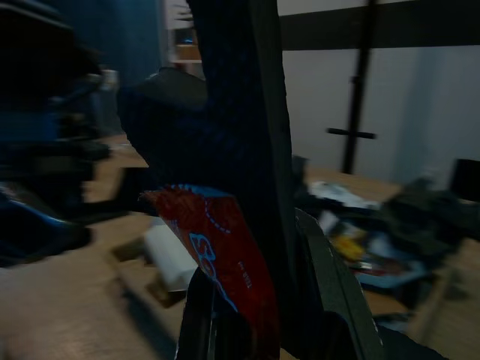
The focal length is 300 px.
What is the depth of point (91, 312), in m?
0.300
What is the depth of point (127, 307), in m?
0.305
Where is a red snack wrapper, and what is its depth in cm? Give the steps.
Position in the image: (204, 215)
Endpoints: (181, 185), (279, 329)
Size in the image = sqrt((279 - 181)^2 + (329 - 185)^2) = 174 px
Physical size ≈ 4.1 cm
Distance from the camera = focal length * physical size / size in the image = 300 * 4.1 / 174 = 7.1 cm
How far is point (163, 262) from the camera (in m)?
0.279
